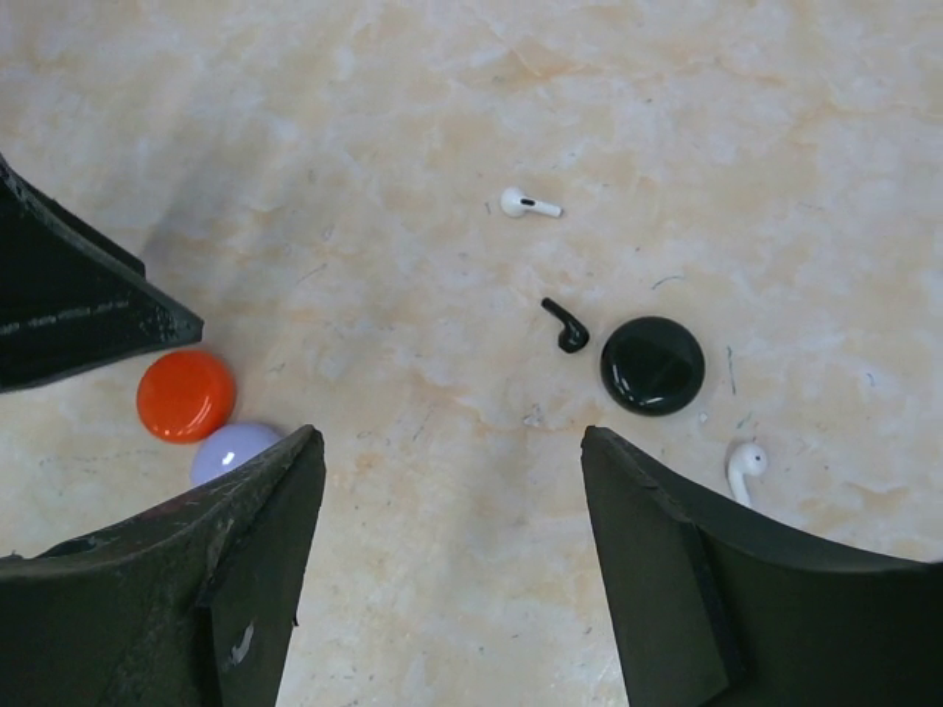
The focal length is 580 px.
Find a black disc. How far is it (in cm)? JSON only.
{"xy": [653, 360], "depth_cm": 27.3}
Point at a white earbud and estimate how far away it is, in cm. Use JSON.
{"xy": [516, 202], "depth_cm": 30.5}
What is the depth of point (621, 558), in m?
0.114
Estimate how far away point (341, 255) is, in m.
0.321
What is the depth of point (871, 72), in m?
0.315
